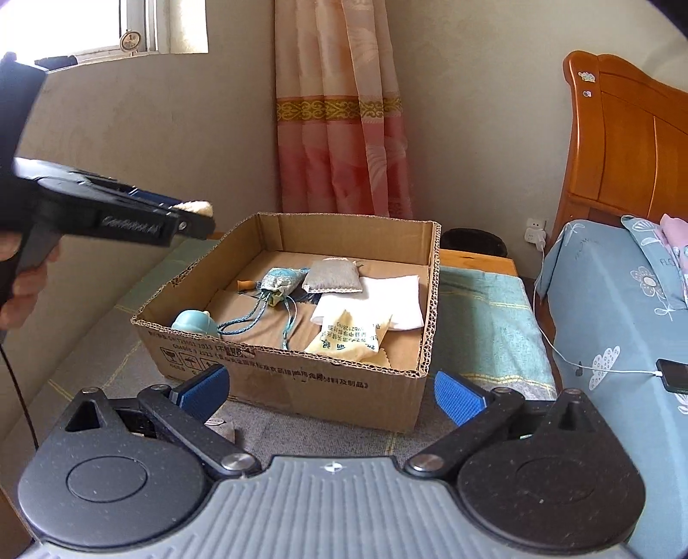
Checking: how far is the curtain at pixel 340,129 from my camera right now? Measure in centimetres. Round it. Somewhere near 74 centimetres.
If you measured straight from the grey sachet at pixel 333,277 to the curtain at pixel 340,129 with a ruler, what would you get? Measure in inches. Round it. Around 22 inches, point to point.
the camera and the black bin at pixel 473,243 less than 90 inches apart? yes
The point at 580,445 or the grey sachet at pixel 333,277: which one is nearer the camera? The point at 580,445, I think.
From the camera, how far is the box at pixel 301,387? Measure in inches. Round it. 9 inches or so.
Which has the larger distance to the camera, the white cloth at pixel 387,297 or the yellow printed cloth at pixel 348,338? The white cloth is the farther one.
